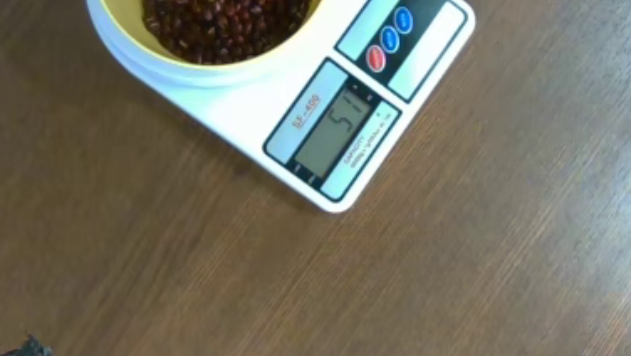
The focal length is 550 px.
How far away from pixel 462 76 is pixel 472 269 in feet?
0.395

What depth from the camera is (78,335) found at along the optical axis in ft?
1.054

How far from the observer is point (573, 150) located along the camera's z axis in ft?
1.116

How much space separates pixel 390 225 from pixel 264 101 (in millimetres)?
106

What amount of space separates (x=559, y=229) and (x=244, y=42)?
8.62 inches

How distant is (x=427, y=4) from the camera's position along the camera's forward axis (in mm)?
329

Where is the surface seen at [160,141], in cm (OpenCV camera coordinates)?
(-9.6, -2.2, 33.7)

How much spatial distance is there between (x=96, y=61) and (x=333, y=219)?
0.586ft

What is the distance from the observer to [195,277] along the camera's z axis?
1.072 ft

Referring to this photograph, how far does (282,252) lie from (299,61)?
0.114 m

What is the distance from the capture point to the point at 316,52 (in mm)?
321

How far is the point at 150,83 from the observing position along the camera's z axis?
0.314m

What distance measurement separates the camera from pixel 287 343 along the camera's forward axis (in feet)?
1.058

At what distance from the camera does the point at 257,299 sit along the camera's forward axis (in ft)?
1.068

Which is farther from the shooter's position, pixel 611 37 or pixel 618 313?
pixel 611 37

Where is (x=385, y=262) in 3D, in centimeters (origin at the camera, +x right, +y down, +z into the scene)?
(4.2, 5.1, 32.9)

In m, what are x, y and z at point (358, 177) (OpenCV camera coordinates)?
(0.025, 0.000, 0.320)

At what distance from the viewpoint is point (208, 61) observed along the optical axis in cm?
30.0

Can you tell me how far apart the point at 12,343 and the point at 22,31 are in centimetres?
19.4

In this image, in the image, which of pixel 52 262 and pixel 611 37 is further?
pixel 611 37

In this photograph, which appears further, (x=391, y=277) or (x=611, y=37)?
(x=611, y=37)
